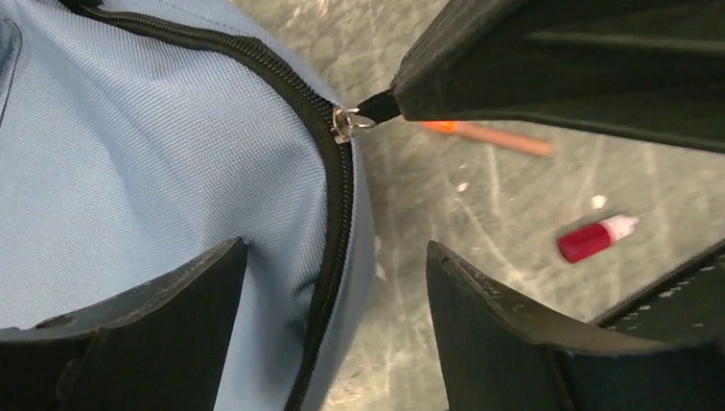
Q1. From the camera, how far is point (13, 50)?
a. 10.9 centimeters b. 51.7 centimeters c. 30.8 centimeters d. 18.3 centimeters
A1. d.

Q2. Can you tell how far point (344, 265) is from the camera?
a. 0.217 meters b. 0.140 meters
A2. b.

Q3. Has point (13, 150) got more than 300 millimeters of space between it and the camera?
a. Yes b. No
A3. b.

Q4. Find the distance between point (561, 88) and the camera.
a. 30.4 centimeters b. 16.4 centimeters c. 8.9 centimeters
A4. c.

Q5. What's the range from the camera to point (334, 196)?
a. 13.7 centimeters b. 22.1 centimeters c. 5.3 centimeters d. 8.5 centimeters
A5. a.

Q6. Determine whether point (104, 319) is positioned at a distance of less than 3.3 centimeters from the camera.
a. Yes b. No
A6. b.

